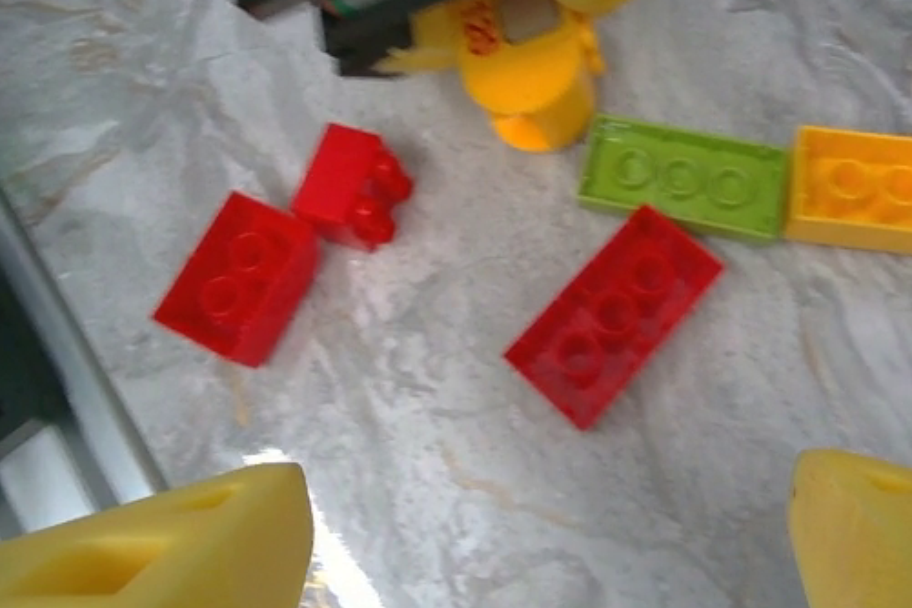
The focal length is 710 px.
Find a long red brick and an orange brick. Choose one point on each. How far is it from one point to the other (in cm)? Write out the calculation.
Long red brick: pixel (616, 317), depth ≈ 21.3 cm
Orange brick: pixel (876, 188), depth ≈ 21.3 cm
Offset in the image plane ≈ 8.8 cm
Depth offset = 21.3 - 21.3 = 0.0 cm
Distance = √(offset in the image plane² + depth offset²) = √(8.8² + 0.0²) = 8.8 cm
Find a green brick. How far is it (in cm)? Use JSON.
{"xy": [685, 175], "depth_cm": 23.4}
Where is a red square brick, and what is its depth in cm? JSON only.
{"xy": [239, 275], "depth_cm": 22.2}
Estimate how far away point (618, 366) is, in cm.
20.9
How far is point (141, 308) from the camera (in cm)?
24.4
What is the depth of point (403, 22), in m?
0.191
